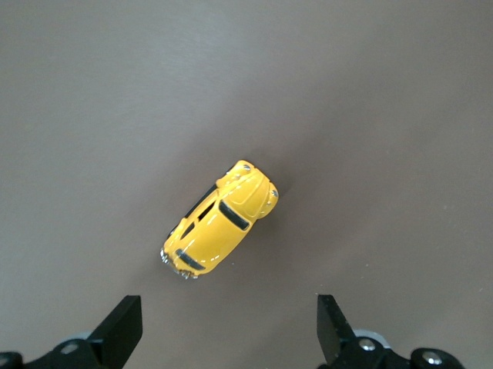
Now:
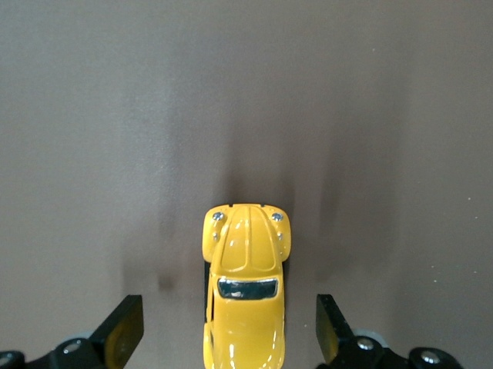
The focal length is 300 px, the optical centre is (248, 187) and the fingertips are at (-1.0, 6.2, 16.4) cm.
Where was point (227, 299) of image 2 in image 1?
[219, 213]
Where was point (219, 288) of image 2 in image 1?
[218, 204]
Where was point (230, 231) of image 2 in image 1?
[247, 181]
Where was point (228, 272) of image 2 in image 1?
[229, 201]
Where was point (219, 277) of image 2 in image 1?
[222, 199]
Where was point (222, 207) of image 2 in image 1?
[251, 165]
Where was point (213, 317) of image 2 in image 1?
[201, 217]
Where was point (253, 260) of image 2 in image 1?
[246, 204]
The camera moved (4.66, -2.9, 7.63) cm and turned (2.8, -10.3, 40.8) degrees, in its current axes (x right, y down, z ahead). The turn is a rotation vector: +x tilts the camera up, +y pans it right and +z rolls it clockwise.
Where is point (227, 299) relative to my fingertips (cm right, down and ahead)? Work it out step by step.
Same point in image 1: (219, 213)
Lens distortion: small
Corrected for the turn = (219, 213) rotated by (-2.8, 10.3, -40.8) degrees = (298, 221)
Parallax in y = 221 - 299 = -78 px
Pixels from centre = 221 - 187 = 34 px
Depth = (focal length * move down - pixels from centre * move ahead) / parallax = (300 * (-2.9) - 34 * 7.63) / (-78) = (-870 - 259.42) / (-78) = -1129.42 / (-78) = 14.5 cm
Right of the camera = (x - centre x) * depth / focal length = (227 - 248) * 14.5 / 300 = -1.0 cm
Down from the camera = (y - centre y) * depth / focal length = (299 - 187) * 14.5 / 300 = 5.4 cm
Offset = (right, down, depth) - fingertips = (-1.0, 5.4, 14.5) - (-1.0, 6.2, 16.4) = (0.0, -0.8, -1.9) cm
Between the fingers? yes
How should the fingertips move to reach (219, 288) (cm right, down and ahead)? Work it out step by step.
Same point in image 1: (218, 204)
Lens distortion: small
Corrected for the turn = (218, 204) rotated by (-2.8, 10.3, -40.8) degrees = (291, 215)
Parallax in y = 215 - 288 = -73 px
Pixels from centre = 215 - 187 = 28 px
Depth = (focal length * move down - pixels from centre * move ahead) / parallax = (300 * (-2.9) - 28 * 7.63) / (-73) = (-870 - 213.64) / (-73) = -1083.64 / (-73) = 14.8 cm
Right of the camera = (x - centre x) * depth / focal length = (219 - 248) * 14.8 / 300 = -1.4 cm
Down from the camera = (y - centre y) * depth / focal length = (288 - 187) * 14.8 / 300 = 5.0 cm
Offset = (right, down, depth) - fingertips = (-1.4, 5.0, 14.8) - (-1.0, 6.2, 16.4) = (-0.4, -1.2, -1.6) cm
Between the fingers? maybe
